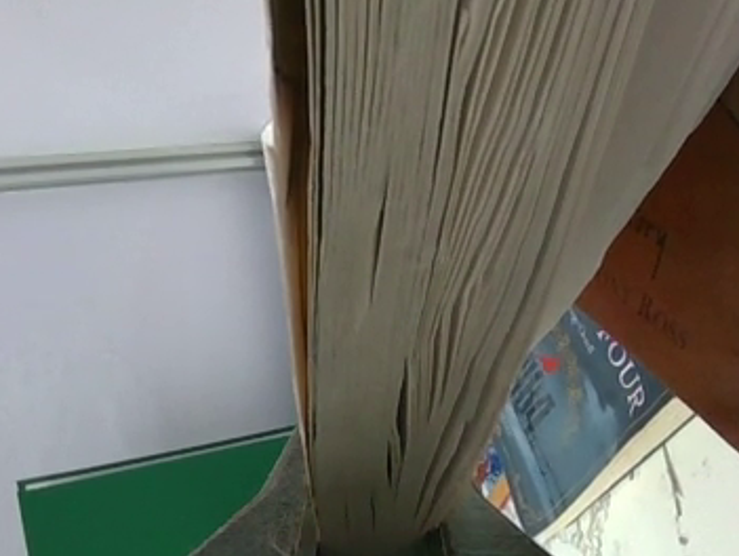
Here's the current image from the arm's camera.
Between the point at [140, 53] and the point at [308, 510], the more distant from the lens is the point at [140, 53].
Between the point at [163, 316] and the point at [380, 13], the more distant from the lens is the point at [163, 316].
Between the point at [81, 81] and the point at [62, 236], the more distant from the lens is the point at [62, 236].
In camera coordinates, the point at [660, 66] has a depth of 81 mm.
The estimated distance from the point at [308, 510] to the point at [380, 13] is 59 mm.
